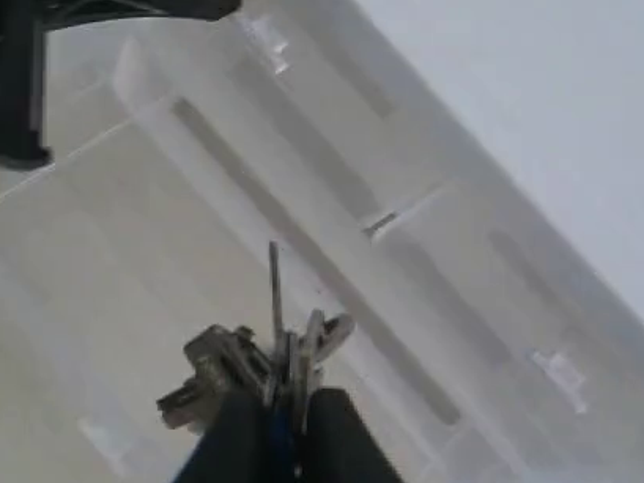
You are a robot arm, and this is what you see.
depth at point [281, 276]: 477mm
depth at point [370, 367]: 481mm
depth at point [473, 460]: 485mm
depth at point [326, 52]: 298mm
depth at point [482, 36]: 285mm
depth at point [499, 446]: 491mm
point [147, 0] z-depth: 277mm
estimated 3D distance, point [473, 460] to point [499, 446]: 20mm
